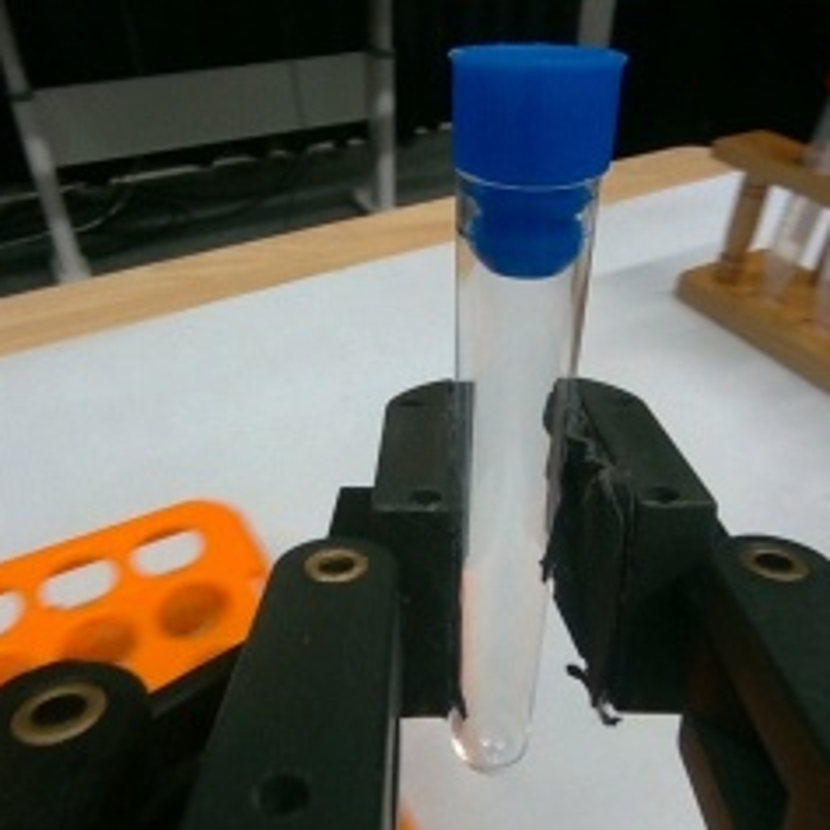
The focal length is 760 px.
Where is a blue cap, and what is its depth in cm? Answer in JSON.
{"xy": [534, 89], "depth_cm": 5.6}
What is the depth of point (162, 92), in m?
1.540
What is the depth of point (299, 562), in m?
0.073
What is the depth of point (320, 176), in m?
2.126
